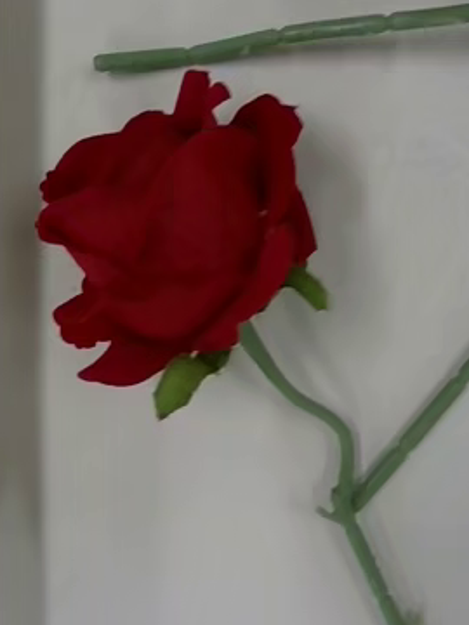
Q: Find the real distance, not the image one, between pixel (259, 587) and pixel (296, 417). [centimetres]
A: 6.9 centimetres
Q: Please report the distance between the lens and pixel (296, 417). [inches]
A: 9.5 inches
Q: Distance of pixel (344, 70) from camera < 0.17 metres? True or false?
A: False
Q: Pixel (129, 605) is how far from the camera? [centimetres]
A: 26.7 centimetres
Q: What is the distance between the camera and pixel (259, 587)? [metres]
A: 0.256 metres
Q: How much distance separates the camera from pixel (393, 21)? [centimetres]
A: 21.1 centimetres
